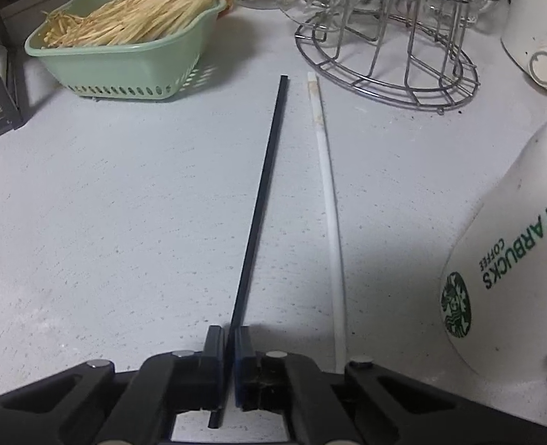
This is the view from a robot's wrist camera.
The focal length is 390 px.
> For my depth test, please say which of the surface at (84, 389) and the surface at (377, 324) is the farther object.
surface at (377, 324)
> So which is further, the surface at (277, 140) or the surface at (139, 385)?
surface at (277, 140)
> What's the distance between the surface at (84, 389) and the surface at (228, 275)? (Unit: cm) Just the number.
12.0
> So how far away from us is the surface at (228, 275) in this picture? (Unit: cm) Just the number.
19.3
> From the camera, how far is the surface at (335, 128)? (Unit: cm) Just the number.
25.7
> Judge whether the surface at (249, 1) lies more than 26 cm away from the camera. Return a boolean.
True
